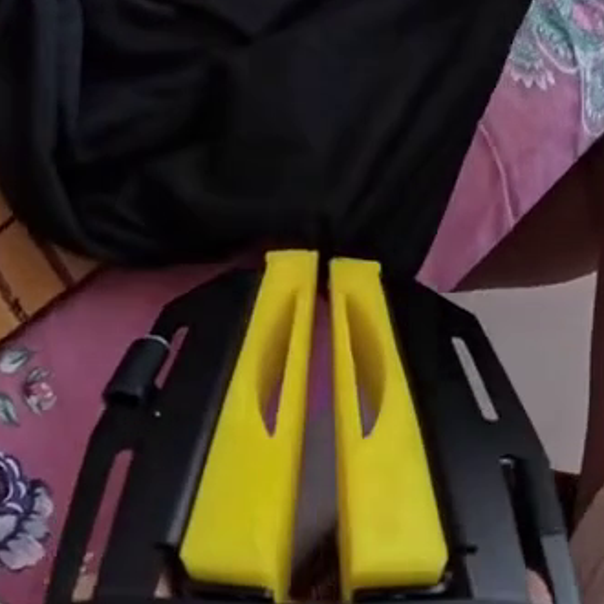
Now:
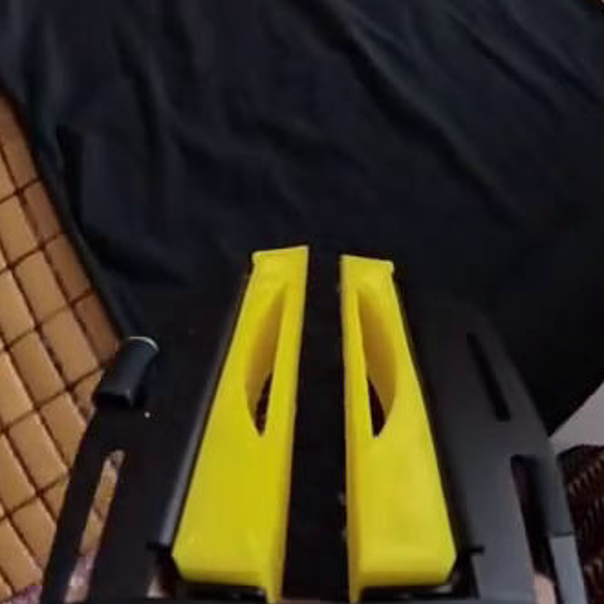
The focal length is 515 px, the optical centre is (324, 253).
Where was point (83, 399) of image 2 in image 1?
out of view
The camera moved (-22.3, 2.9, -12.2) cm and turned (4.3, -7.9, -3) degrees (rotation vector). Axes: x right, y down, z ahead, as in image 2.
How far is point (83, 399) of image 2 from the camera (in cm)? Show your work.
Same point in image 1: out of view, so can't triangulate
Depth ≈ 29.7 cm
